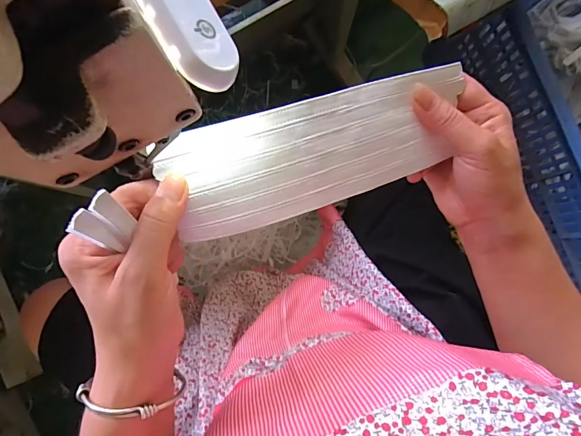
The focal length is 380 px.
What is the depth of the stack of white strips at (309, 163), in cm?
27.2
